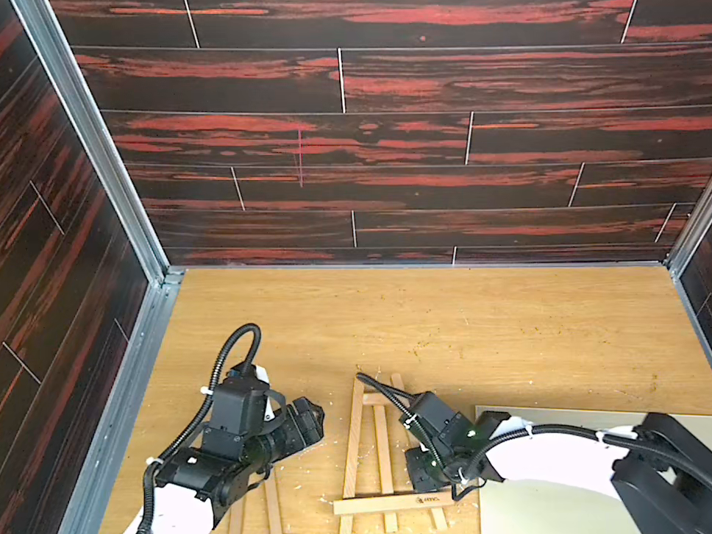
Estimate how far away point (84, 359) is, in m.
0.965
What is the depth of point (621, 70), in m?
0.895
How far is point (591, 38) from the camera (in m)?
0.849
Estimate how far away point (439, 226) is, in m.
1.158
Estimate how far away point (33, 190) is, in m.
0.837
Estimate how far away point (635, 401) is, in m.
1.006
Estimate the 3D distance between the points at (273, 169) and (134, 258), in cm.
39.7
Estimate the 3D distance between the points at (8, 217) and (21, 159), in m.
0.095
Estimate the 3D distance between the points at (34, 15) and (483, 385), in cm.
94.8
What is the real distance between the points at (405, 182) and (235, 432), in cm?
62.6
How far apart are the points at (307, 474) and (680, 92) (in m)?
0.913
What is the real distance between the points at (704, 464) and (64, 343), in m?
0.948
